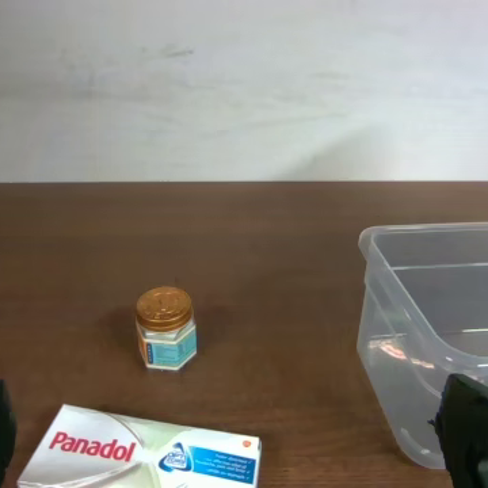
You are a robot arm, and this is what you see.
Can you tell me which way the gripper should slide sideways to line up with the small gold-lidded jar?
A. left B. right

A.

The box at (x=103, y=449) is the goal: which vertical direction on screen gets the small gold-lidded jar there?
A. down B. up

A.

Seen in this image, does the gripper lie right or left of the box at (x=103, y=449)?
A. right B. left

A.

